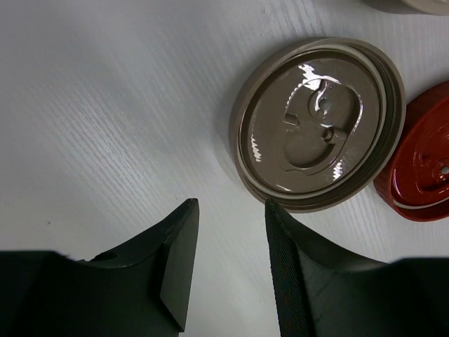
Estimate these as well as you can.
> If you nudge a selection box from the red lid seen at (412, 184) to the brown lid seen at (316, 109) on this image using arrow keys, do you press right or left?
left
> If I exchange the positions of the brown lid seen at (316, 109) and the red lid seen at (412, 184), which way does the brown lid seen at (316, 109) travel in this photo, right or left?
right
